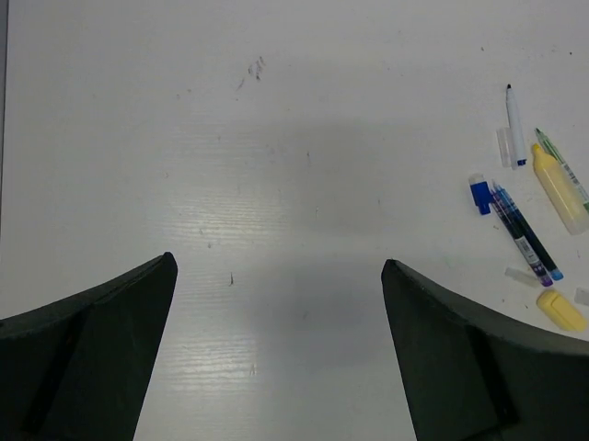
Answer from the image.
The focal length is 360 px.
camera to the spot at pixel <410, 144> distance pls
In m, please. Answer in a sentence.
In this image, the depth of the spot at pixel <410, 144> is roughly 0.37 metres.
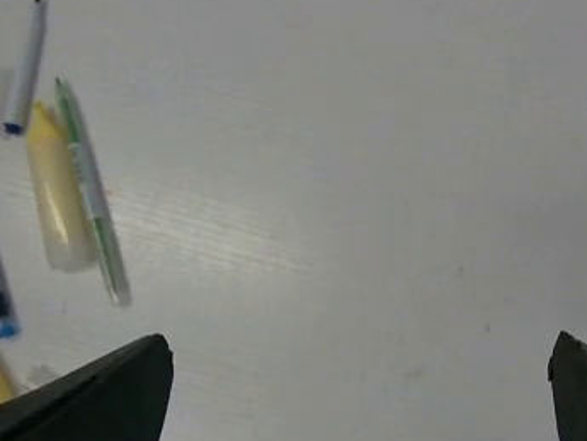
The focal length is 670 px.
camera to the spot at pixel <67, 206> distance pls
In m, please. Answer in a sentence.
In this image, the depth of the spot at pixel <67, 206> is roughly 0.42 metres.
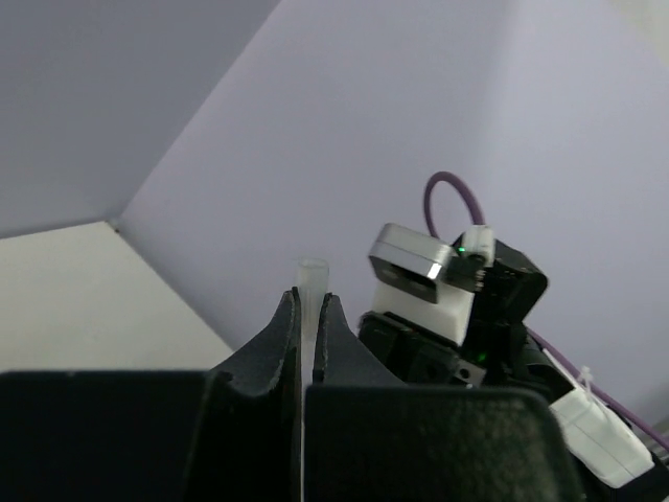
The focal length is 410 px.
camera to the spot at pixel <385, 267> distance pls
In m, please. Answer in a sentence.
In this image, the depth of the spot at pixel <385, 267> is roughly 0.23 metres.
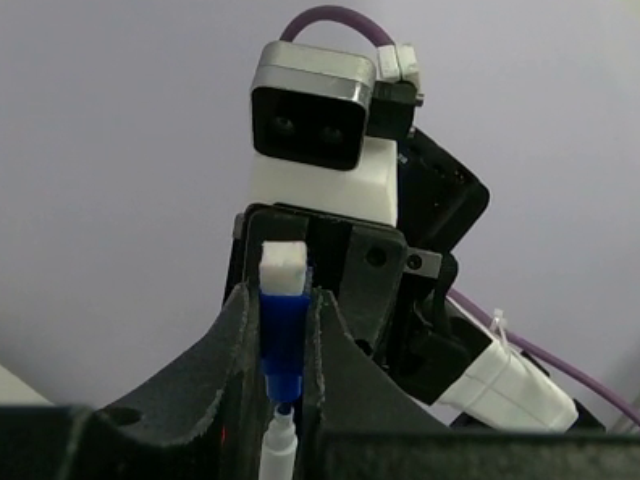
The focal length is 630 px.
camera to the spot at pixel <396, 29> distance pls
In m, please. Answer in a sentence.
In this image, the depth of the spot at pixel <396, 29> is roughly 0.81 metres.
